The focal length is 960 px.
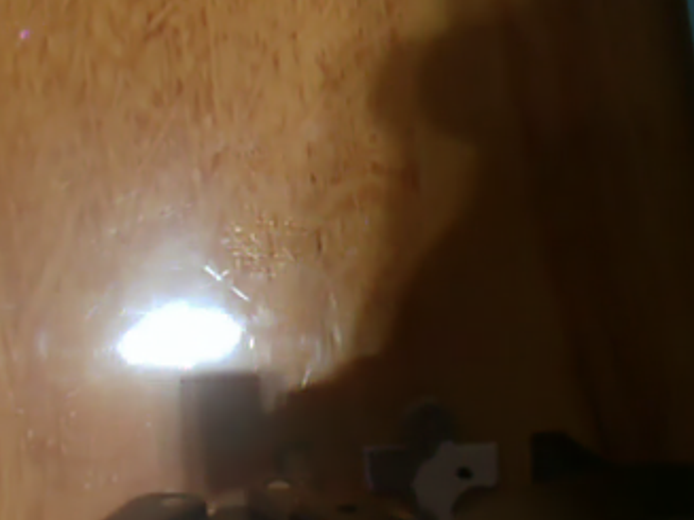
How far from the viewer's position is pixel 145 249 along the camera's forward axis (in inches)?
8.79

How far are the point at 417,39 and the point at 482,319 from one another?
0.221 feet

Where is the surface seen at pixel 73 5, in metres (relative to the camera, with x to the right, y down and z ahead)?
(-0.064, -0.060, 0.220)

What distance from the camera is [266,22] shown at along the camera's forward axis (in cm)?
22.3

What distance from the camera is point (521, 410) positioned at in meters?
0.231

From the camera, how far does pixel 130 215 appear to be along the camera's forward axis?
0.223 metres

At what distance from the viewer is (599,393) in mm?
232

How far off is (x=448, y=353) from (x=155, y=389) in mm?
70

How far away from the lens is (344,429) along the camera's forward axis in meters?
0.228

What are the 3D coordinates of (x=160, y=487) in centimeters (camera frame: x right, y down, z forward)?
(-4.4, 5.4, 22.6)

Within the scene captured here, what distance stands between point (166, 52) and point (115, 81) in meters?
0.014

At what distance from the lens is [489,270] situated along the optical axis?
0.229m

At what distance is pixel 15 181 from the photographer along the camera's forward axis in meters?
0.220

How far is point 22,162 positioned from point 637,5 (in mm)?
148

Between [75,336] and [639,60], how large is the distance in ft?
0.481

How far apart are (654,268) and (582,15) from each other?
6.1 cm

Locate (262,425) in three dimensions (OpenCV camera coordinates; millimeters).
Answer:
(-20, 39, 227)

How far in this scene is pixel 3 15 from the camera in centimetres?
21.9
